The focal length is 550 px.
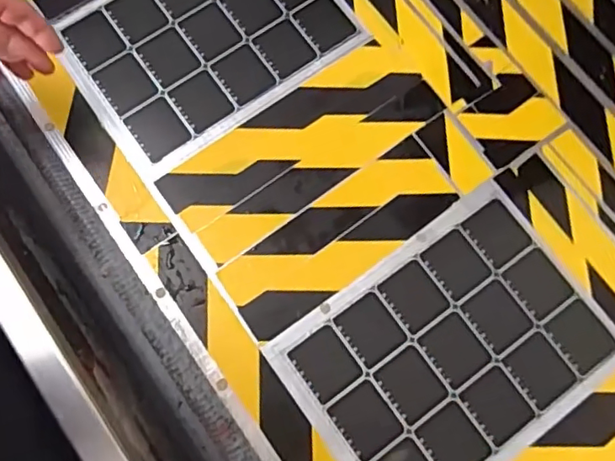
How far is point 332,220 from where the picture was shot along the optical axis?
54.4cm

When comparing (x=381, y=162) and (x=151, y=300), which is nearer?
(x=151, y=300)

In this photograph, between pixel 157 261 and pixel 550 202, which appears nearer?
pixel 157 261

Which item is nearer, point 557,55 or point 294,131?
point 294,131

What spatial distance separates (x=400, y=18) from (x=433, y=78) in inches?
2.86

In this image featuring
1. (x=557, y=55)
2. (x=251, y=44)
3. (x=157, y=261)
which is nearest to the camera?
(x=157, y=261)

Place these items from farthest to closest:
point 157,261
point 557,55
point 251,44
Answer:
point 557,55 → point 251,44 → point 157,261

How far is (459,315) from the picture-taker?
552mm

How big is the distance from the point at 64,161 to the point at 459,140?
1.290ft

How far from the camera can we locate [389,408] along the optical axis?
523 mm

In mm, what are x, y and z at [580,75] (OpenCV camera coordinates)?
(274, -163, 625)

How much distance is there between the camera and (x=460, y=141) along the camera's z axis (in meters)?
0.587

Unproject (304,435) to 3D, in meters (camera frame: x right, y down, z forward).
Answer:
(-0.007, 0.179, 0.502)

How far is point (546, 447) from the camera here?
54.4cm

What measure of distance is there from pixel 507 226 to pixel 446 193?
0.067m

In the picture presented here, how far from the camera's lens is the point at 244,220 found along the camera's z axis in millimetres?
527

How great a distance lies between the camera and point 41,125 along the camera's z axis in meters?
0.501

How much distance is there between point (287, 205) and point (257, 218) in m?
0.032

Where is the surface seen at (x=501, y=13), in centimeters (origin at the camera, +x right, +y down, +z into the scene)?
(20.0, -23.3, 62.4)

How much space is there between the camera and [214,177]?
53.0 cm

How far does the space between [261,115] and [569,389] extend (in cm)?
38.0

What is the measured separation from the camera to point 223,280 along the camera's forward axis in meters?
0.514

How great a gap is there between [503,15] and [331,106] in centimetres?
21.6
